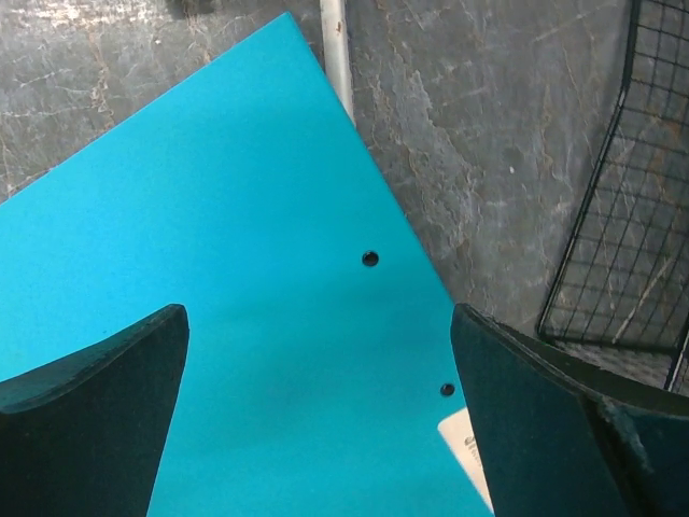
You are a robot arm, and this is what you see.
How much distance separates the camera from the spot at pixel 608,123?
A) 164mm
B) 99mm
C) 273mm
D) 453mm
C) 273mm
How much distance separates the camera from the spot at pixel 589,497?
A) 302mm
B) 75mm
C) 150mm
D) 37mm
B) 75mm
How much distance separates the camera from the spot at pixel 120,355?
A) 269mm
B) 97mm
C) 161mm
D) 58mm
B) 97mm
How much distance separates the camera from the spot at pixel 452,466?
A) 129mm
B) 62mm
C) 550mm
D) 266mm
D) 266mm
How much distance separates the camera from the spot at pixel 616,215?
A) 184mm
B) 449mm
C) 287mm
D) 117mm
C) 287mm
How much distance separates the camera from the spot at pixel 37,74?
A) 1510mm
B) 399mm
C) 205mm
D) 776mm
C) 205mm
